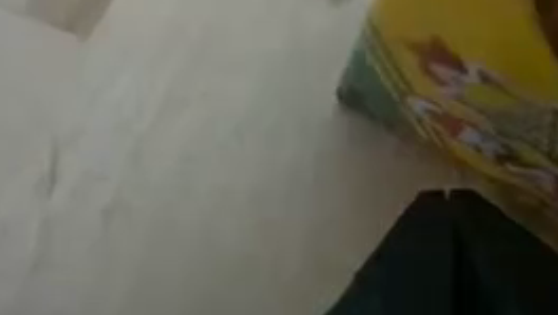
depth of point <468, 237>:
9 centimetres.
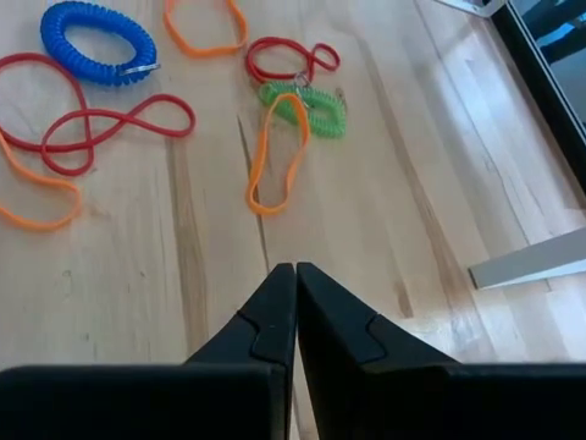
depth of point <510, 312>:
27 centimetres.
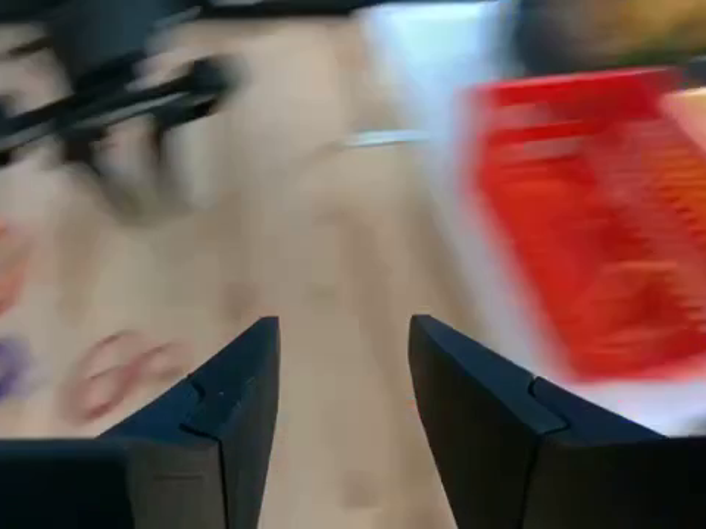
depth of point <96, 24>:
26 centimetres.
